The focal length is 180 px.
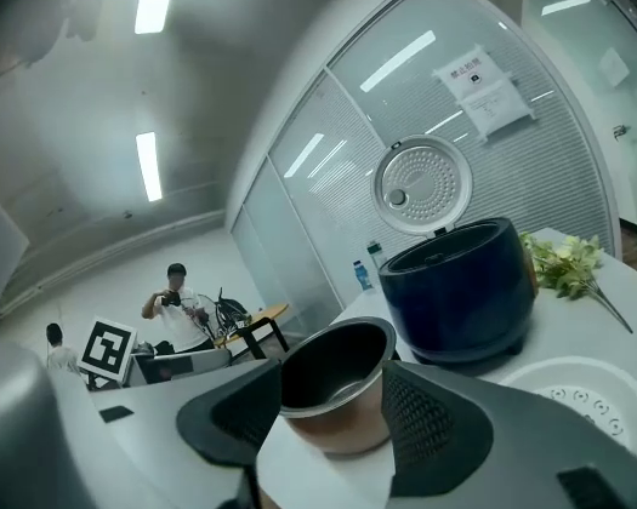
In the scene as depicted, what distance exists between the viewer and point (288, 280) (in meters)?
2.514

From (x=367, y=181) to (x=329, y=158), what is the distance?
0.398 metres

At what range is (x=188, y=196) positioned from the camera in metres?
3.093

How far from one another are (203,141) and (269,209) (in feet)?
5.755

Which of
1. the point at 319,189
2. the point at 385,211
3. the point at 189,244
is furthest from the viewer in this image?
the point at 189,244

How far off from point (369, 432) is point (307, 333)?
2.715m

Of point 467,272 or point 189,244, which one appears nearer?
point 467,272

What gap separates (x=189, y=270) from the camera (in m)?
3.030

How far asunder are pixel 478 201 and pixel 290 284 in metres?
2.236

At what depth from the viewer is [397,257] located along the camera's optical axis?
422 millimetres

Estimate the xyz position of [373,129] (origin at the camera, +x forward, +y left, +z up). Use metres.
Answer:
(1.082, -0.354, 0.847)

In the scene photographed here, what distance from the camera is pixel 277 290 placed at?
2867mm

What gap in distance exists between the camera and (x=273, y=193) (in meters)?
2.096

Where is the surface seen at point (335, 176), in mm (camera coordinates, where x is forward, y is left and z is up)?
(1426, -133, 632)

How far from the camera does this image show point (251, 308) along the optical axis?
10.984ft

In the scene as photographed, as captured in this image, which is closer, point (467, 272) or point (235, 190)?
point (467, 272)

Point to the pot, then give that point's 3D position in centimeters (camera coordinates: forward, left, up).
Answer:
(334,387), at (33.3, -3.2, -28.4)

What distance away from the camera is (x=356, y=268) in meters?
0.941
